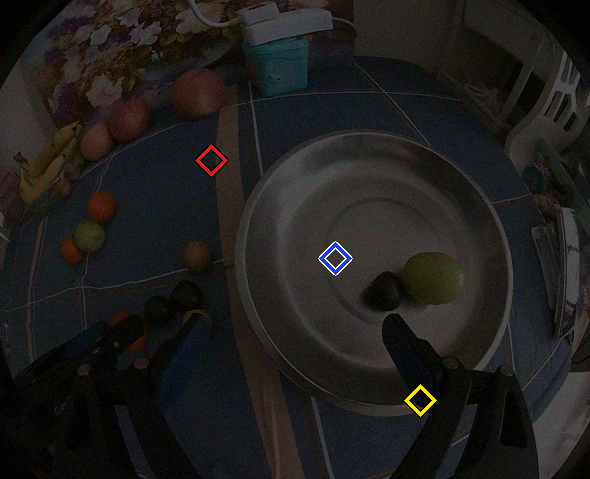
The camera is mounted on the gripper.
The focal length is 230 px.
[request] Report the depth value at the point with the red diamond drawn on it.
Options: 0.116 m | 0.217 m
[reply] 0.217 m
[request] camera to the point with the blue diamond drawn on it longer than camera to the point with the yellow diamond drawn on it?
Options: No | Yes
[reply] Yes
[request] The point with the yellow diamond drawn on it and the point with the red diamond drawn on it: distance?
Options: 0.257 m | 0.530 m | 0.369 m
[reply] 0.257 m
